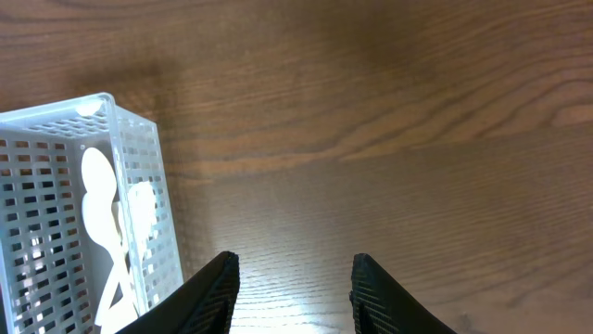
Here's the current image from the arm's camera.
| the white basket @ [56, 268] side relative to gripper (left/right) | left |
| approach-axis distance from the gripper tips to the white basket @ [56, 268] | 155 mm |
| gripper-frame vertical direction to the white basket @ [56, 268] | down |
